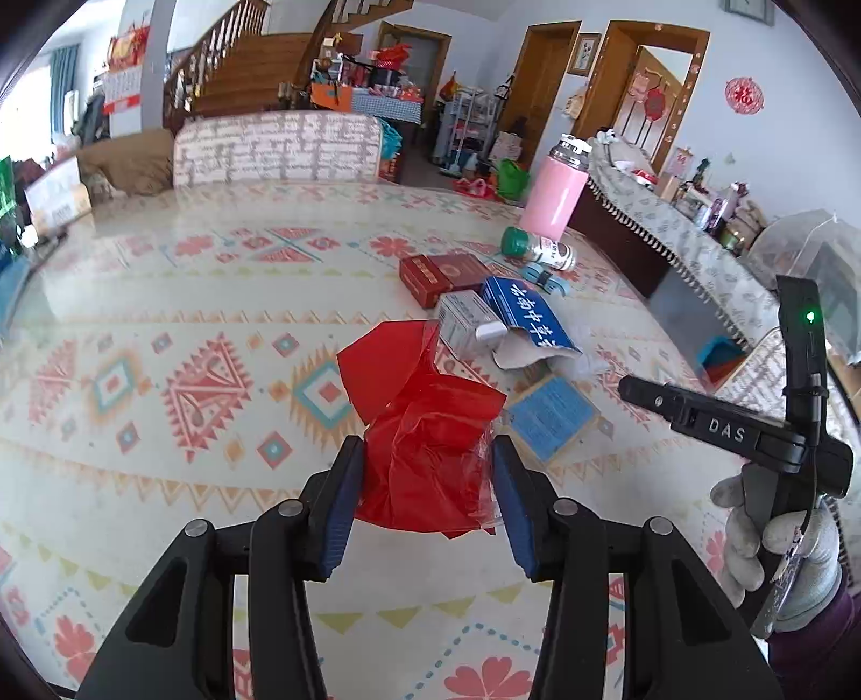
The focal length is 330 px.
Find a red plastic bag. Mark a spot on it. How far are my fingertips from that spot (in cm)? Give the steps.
Where the fingertips would meet: pixel (428, 444), depth ≈ 13.1 cm
Red plastic bag: pixel (425, 419), depth ≈ 11.5 cm
Ahead = object depth - fingertip depth = 11.5 - 13.1 = -1.6 cm
Right of the fingertips ≈ -0.1 cm
Down from the fingertips ≈ -1.3 cm
Total distance = √(ahead² + right² + down²) = √((-1.6)² + (-0.1)² + (-1.3)²) = 2.1 cm
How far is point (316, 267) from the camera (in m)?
0.317
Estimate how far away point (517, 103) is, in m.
2.790
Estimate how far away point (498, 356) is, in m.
0.270
